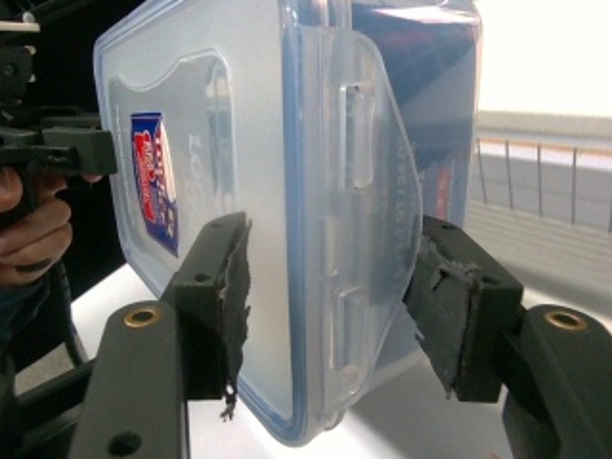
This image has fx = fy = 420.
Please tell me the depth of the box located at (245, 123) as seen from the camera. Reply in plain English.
The camera sees the box located at (245, 123) at a depth of 9.6 cm.
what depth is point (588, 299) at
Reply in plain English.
The depth of point (588, 299) is 29.8 cm.
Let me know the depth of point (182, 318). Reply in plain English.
The z-distance from the camera to point (182, 318) is 6.8 cm.
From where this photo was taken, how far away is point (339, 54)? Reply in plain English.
Relative to the camera, point (339, 54) sits at a depth of 7.7 cm.
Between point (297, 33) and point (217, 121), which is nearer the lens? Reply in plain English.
Point (217, 121) and point (297, 33) differ in depth, and the closer of them is point (297, 33).
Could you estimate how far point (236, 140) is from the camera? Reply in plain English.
The scene depth at point (236, 140) is 10.3 cm.
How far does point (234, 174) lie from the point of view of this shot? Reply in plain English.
Looking through the camera, point (234, 174) is about 10.8 cm away.
